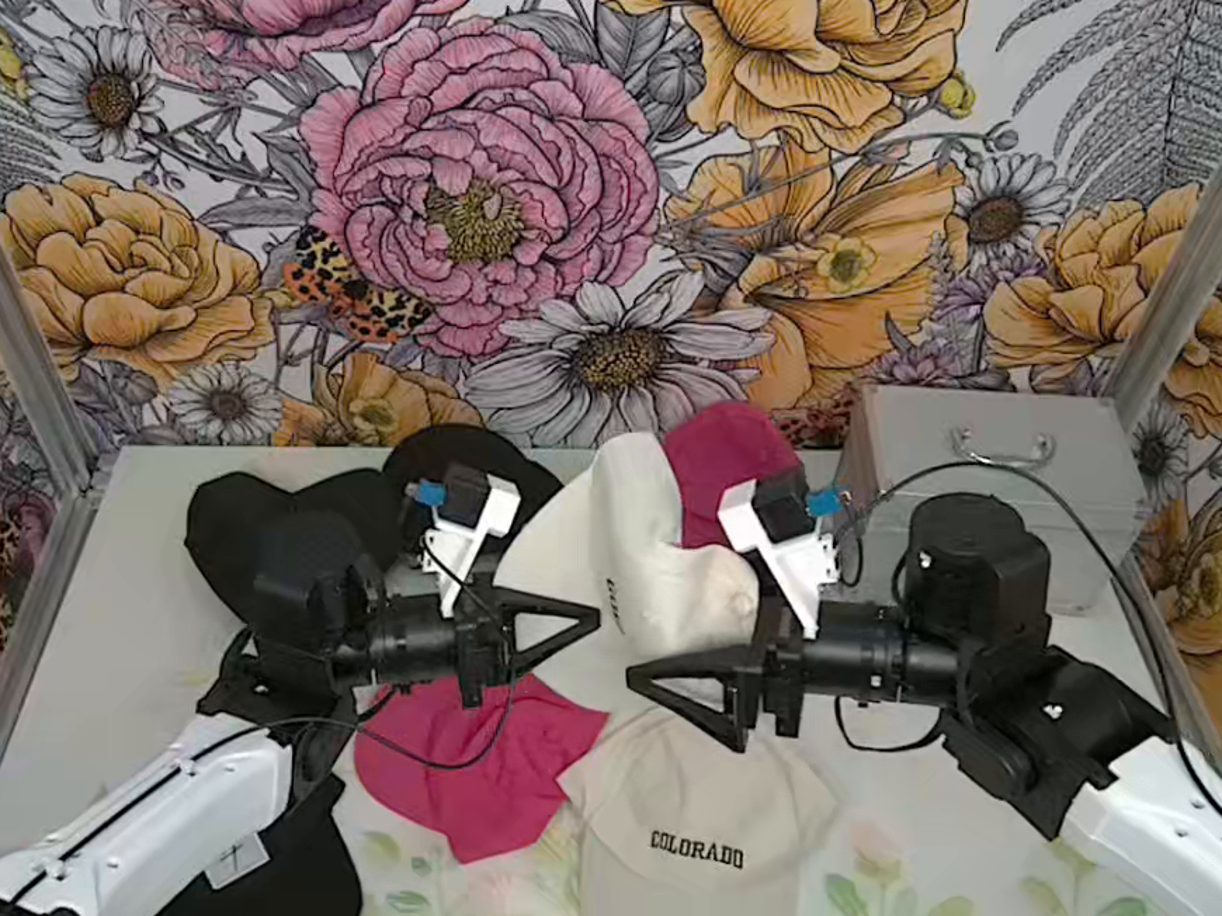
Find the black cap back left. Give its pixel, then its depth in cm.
(225, 520), 112.3 cm
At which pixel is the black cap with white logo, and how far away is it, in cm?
(274, 901), 88.6 cm
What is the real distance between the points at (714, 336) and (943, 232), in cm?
24.5
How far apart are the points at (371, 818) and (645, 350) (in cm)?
57.0
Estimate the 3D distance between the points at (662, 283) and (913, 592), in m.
0.60
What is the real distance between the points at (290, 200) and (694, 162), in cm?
38.5
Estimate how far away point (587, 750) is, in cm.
94.2
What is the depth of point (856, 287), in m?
1.11
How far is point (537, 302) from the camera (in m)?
1.11
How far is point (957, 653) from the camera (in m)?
0.57
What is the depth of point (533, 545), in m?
0.71
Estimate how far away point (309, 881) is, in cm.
90.4
